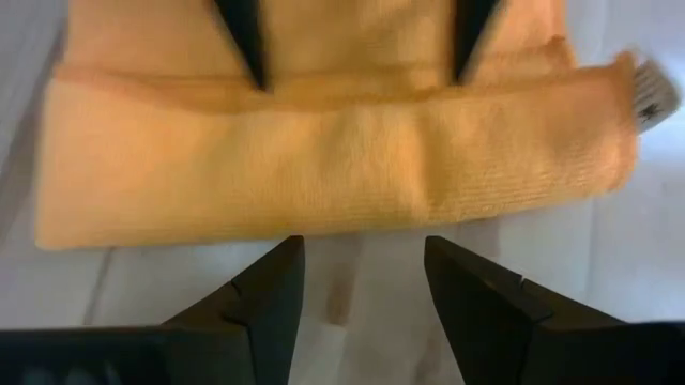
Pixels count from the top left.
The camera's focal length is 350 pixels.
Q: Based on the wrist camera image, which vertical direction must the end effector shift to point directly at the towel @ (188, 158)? up
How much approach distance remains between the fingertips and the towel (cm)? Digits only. 1.8
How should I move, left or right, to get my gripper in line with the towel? left
